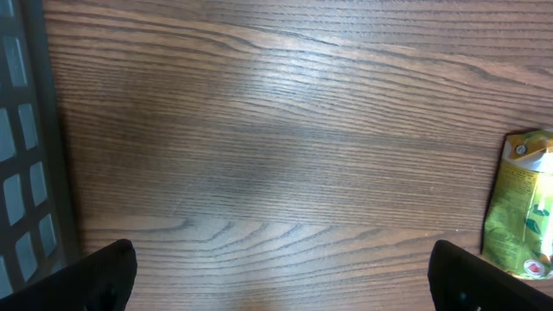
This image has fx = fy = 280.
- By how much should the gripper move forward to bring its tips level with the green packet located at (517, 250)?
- 12.3 centimeters ahead.
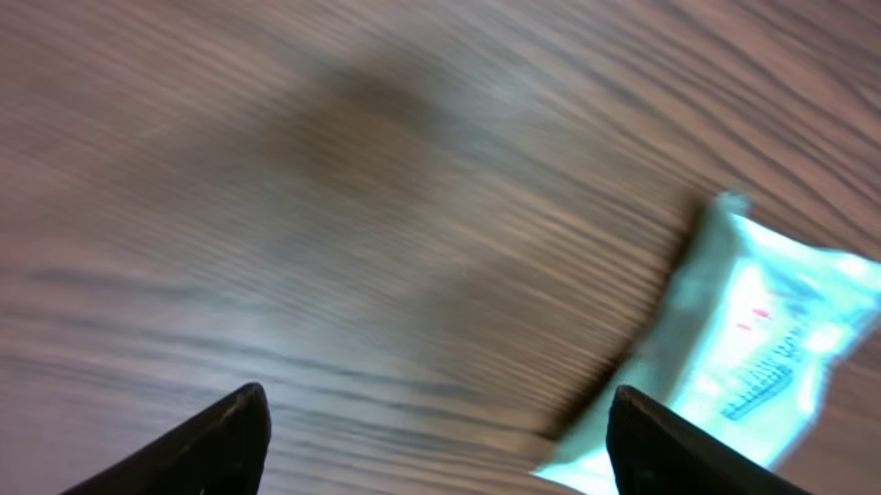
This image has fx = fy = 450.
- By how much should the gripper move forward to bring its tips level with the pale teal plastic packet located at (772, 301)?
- 8.1 centimeters ahead.
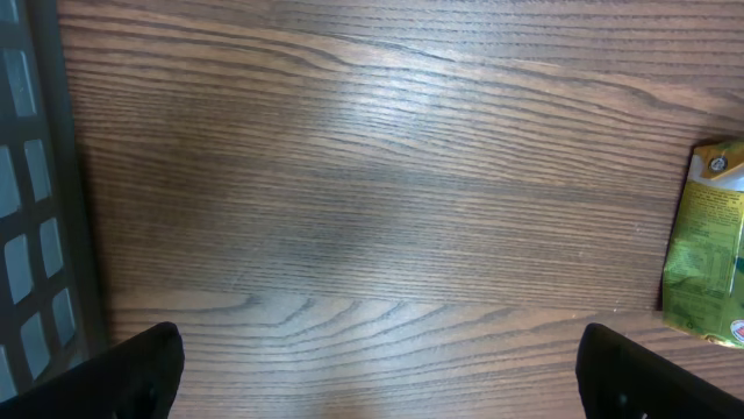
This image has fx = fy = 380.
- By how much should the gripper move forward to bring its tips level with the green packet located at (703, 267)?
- 13.9 centimeters ahead.
